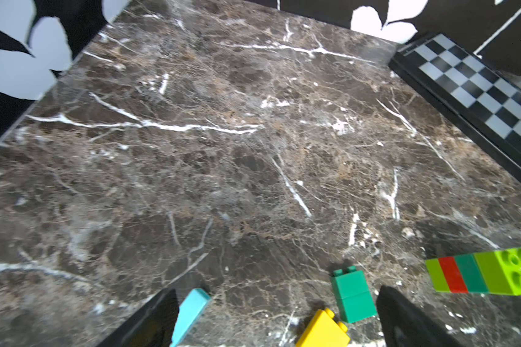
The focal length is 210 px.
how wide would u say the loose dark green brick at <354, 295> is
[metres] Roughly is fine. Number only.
0.03

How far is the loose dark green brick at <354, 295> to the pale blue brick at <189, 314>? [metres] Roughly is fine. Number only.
0.15

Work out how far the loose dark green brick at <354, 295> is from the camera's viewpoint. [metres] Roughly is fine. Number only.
0.20

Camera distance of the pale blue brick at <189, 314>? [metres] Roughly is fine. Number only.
0.17

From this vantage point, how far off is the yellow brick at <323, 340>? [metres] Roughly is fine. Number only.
0.19

